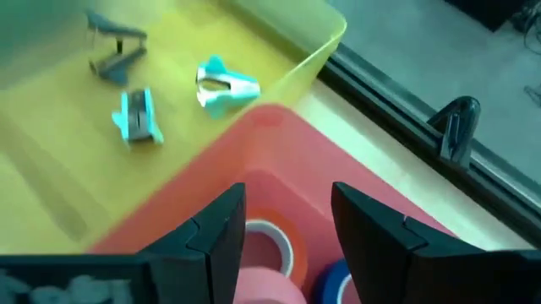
* **measured depth of the spot at column 336, row 94 (centimeters):** 27.2
* **farther item, the spot at column 144, row 231 vs the spot at column 259, row 128:** spot at column 259, row 128
* **depth reading for the pink bin at column 279, row 152 (centimeters):** 22.8
* **viewer distance to the spot at column 76, row 131 (centimeters):** 21.3
* **the spot at column 200, row 107 depth estimate (centimeters):** 24.0
